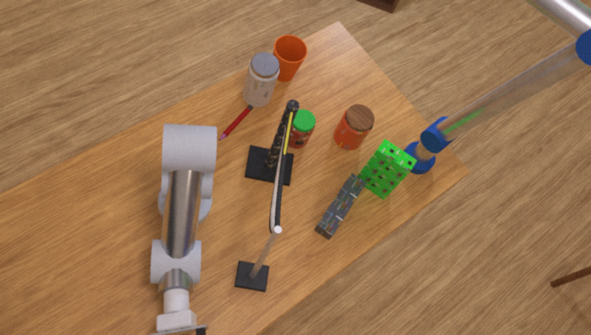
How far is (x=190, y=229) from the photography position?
118.3 centimetres

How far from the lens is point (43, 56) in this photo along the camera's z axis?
2223 millimetres

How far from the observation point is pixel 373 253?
7.090 ft

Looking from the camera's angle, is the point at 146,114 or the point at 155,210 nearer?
the point at 155,210

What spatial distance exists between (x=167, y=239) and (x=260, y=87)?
459 mm

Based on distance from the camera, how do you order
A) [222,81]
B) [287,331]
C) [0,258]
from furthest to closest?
[287,331] → [222,81] → [0,258]

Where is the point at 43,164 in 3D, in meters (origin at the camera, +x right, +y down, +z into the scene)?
(-0.912, -0.011, 2.040)

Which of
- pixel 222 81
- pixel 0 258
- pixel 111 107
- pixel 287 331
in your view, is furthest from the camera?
pixel 111 107

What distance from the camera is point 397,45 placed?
2.628 m

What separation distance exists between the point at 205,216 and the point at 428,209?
1.229 metres

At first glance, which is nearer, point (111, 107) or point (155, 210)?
point (155, 210)

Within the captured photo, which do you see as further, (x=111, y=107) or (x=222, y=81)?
(x=111, y=107)

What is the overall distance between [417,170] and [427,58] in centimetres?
127.9

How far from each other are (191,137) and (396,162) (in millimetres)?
491

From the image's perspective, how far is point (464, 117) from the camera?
1.277m

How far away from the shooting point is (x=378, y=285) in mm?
2112

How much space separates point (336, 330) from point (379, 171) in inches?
33.43

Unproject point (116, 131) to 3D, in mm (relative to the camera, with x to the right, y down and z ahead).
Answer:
(-686, -137, 2152)

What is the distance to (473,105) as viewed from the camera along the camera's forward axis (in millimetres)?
1251

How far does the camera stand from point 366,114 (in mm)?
1430

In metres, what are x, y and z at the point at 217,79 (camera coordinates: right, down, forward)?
(-0.326, -0.367, 2.346)

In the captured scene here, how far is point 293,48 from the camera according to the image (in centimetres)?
153.0

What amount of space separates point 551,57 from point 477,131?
1513 millimetres
